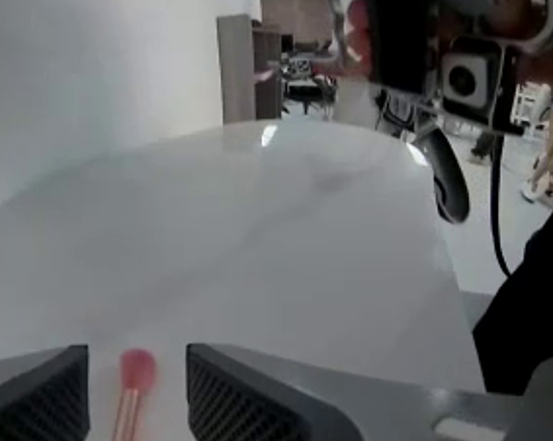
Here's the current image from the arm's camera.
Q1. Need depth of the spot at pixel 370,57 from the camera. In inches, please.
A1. roughly 5.7 in

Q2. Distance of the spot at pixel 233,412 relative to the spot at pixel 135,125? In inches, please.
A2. roughly 26.0 in

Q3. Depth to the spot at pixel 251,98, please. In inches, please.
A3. roughly 43.9 in

